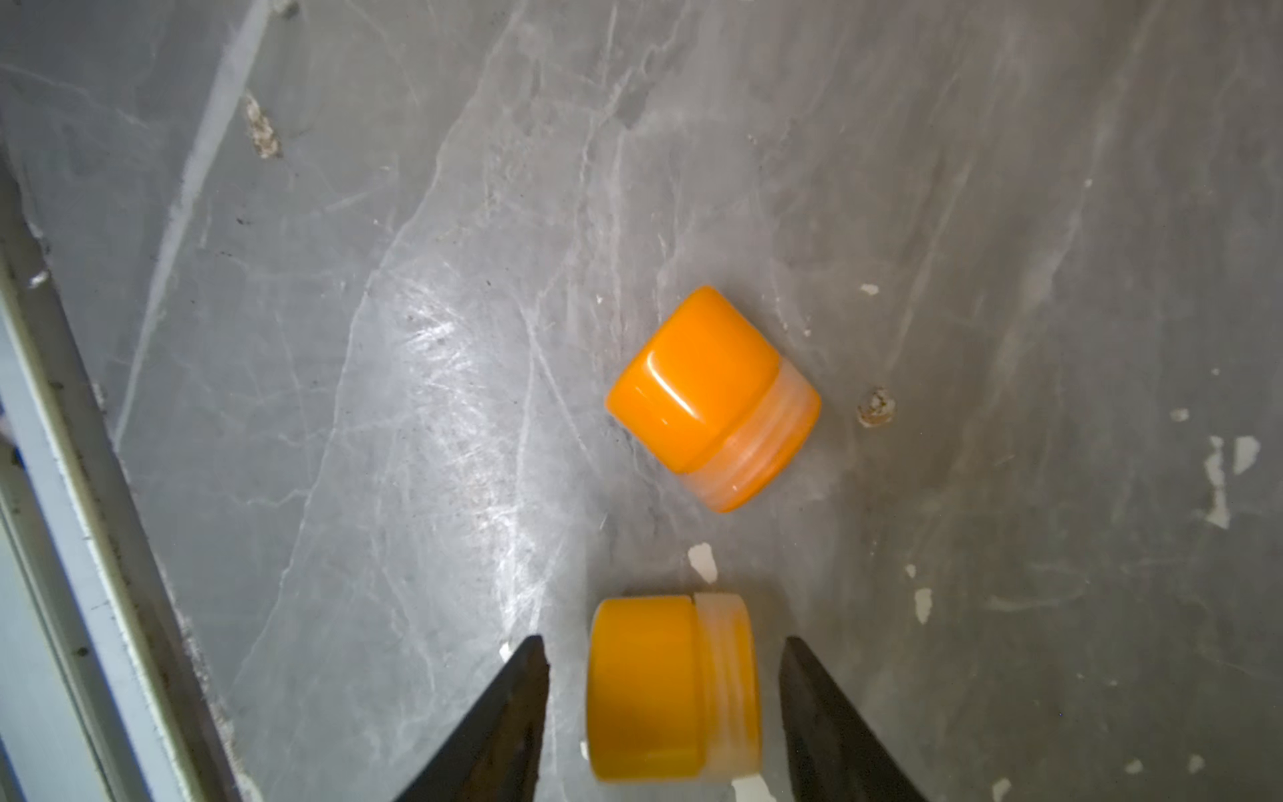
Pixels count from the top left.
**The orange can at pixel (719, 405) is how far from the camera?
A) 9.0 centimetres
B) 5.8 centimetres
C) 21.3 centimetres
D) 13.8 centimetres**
A)

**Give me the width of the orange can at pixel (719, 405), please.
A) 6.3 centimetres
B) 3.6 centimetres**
B)

